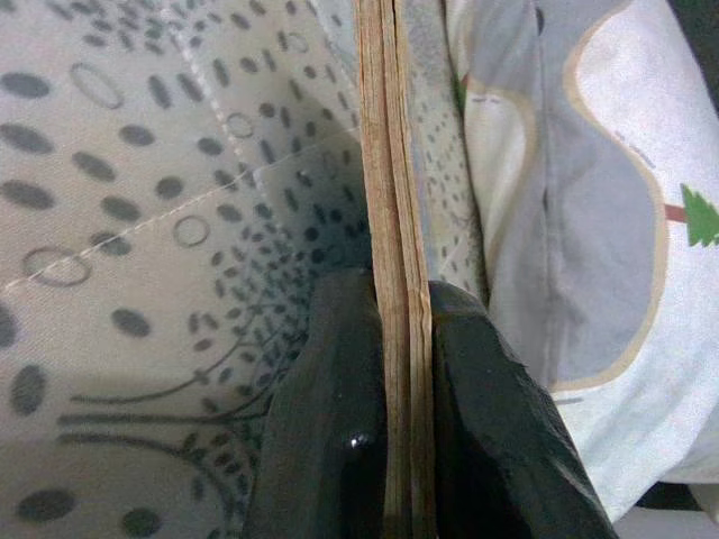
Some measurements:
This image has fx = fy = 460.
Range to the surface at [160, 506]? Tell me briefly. From the viewpoint of this photo, the surface at [160, 506] is 3.9 inches away.
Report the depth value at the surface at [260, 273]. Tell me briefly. In this image, the depth of the surface at [260, 273] is roughly 5.6 inches.
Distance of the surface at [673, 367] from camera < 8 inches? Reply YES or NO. NO
